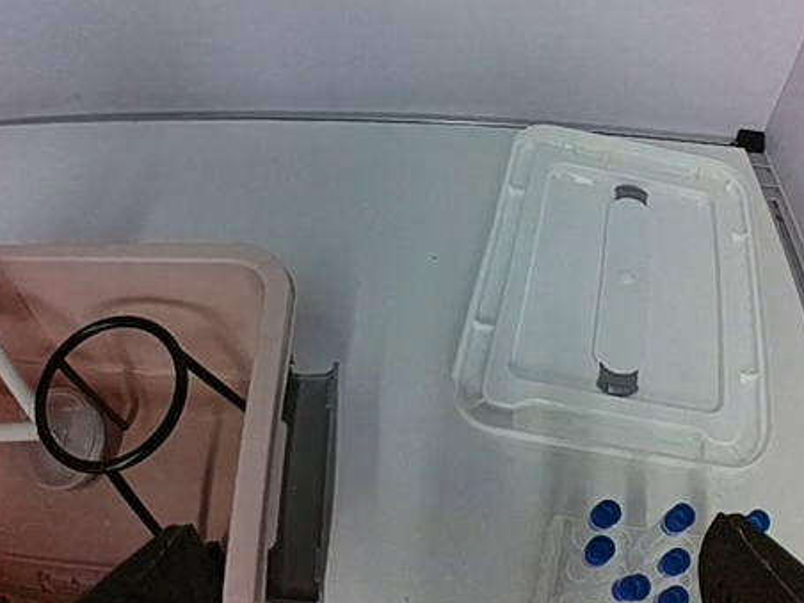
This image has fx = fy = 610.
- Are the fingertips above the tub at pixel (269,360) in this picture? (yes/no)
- No.
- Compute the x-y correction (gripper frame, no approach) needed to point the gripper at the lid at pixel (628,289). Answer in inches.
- 5 in to the right, 5 in down.
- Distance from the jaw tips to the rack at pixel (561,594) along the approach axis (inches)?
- Approximately 5 in.
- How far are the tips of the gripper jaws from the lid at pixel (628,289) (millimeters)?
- Approximately 377 mm.
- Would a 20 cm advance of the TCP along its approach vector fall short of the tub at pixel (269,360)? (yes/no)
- No.
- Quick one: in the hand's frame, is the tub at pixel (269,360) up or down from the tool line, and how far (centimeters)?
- 6 cm down.
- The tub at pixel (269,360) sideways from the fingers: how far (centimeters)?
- 7 cm to the left.
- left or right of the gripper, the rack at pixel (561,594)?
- Right.
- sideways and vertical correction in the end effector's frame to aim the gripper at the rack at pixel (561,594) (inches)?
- 2 in to the right, 9 in down.
